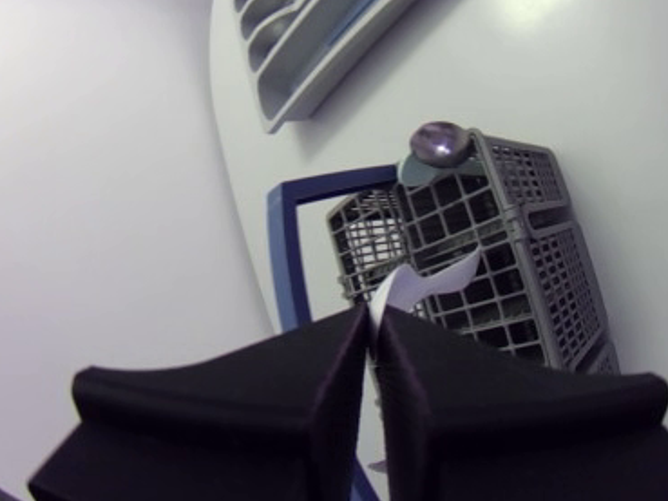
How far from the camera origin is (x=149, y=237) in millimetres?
610

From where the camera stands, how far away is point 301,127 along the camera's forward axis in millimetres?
532

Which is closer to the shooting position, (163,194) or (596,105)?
(596,105)

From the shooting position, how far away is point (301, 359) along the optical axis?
0.068 meters

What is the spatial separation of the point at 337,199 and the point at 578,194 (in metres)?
0.284

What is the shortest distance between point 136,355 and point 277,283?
444 millimetres

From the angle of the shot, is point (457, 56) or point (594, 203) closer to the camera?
point (594, 203)

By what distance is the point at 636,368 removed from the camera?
24.5cm

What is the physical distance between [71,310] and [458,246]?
52.7cm

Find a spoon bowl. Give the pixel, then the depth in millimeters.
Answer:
[440,141], 209 millimeters

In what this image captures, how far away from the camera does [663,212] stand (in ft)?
0.720

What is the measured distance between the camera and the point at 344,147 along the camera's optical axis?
0.469 meters

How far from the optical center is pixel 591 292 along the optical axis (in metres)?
0.246

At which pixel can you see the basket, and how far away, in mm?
(524,255), 195 mm

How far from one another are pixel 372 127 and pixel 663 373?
1.226 ft

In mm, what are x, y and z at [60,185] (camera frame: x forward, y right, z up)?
(544, -438, 89)

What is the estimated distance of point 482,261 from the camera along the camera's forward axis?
21.6 cm

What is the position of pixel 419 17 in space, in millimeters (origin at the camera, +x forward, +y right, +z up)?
(358, 83, 234)

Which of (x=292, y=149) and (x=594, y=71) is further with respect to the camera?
(x=292, y=149)
